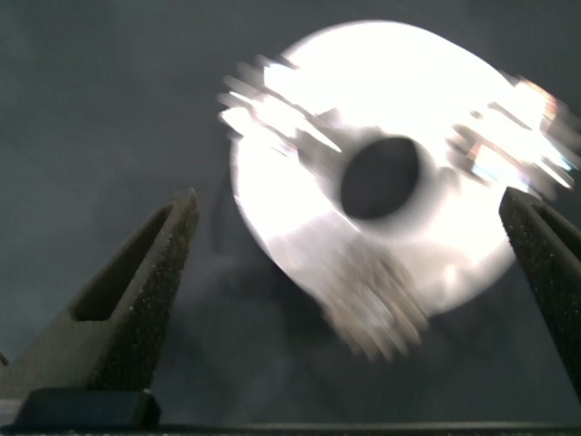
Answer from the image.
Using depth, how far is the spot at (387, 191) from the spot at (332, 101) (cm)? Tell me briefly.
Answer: I'd say 5.1 centimeters.
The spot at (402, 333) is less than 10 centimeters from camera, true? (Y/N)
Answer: N
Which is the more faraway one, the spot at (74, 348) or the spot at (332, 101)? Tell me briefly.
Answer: The spot at (332, 101), it's more distant.
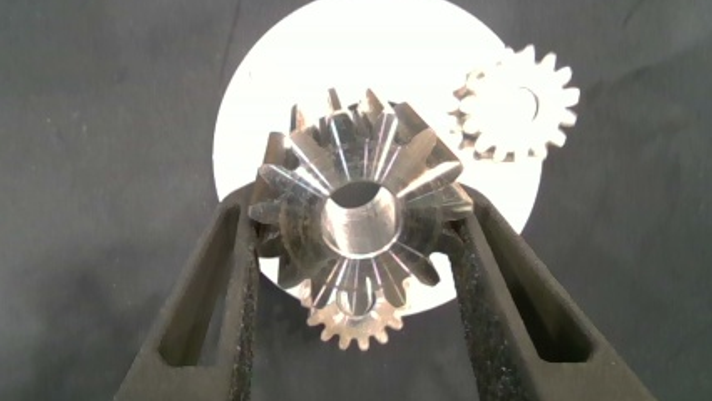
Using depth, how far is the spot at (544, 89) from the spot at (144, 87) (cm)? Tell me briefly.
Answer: I'd say 16.2 centimeters.
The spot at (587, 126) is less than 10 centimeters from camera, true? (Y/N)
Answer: N
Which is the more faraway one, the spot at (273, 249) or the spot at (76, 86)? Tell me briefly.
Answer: The spot at (76, 86), it's more distant.
